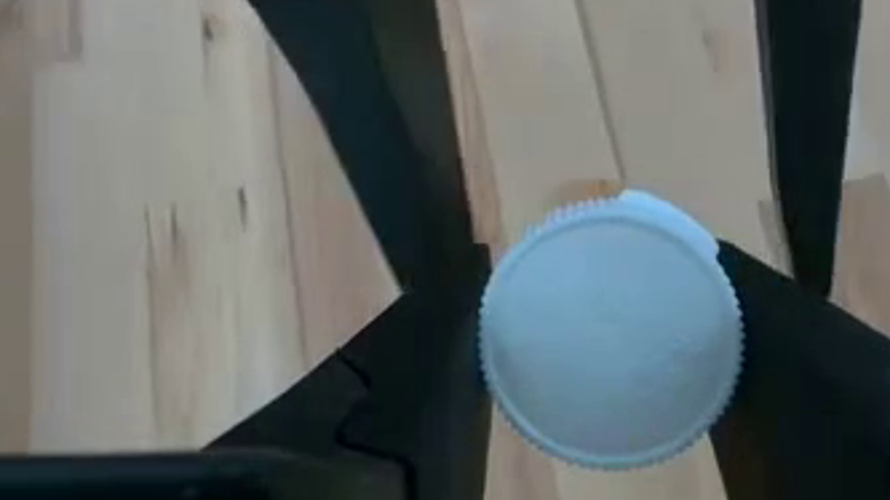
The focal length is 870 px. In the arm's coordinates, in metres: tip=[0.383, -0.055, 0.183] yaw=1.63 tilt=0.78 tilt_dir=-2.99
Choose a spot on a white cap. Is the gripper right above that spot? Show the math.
White cap: pixel (610, 335)
Where the gripper would land: (588, 284)
Gap right in the image ~ 0.001 m
Gap up in the image ~ -0.010 m
Image right, in the arm's axes = (cos(yaw), sin(yaw)) = (cos(1.63), sin(1.63)) = (-0.059, 0.998)
Image up, in the arm's axes = (-sin(yaw), cos(yaw)) = (-0.998, -0.059)
Move = gap right * image right + gap up * image up = 0.001 * (-0.059, 0.998) + (-0.010) * (-0.998, -0.059) = (0.010, 0.002) m
New position = tip + move = (0.383, -0.055) + (0.010, 0.002) = (0.393, -0.053) m
Distance to move = sqrt(0.010**2 + 0.002**2) = 0.010 m
Lined up (within 0.02 m)? 0.010 < 0.02, so yes
